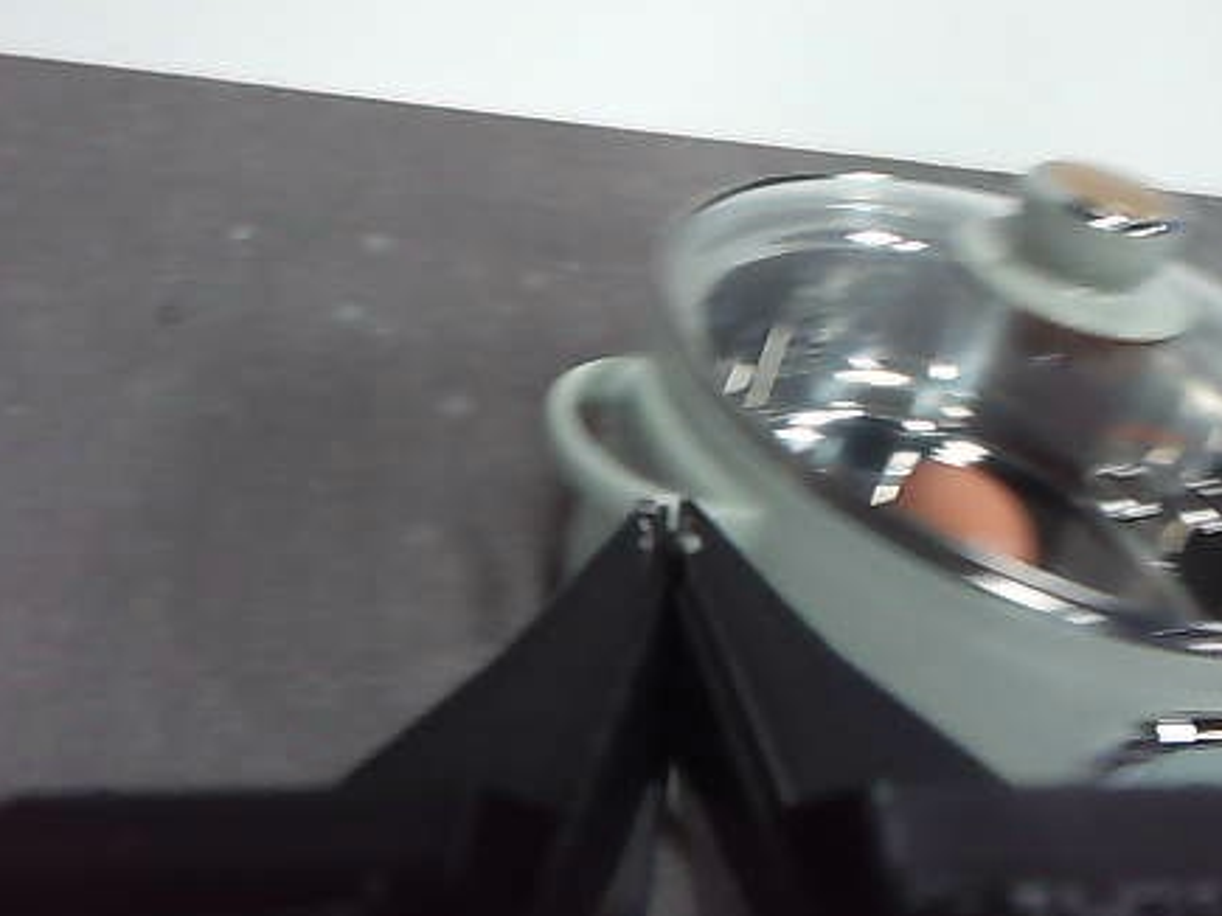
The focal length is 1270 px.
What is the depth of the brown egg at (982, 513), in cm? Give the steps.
Physical size: about 4.4 cm
Edges: (912, 478), (1038, 541)
Size in pixels = sqrt((1038 - 912)^2 + (541 - 478)^2) = 141 px
Depth = focal length * physical size / size in pixels = 1270 * 4.4 / 141 = 39.6 cm
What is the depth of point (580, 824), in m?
0.081
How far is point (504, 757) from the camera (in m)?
0.082
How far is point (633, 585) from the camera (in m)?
0.109
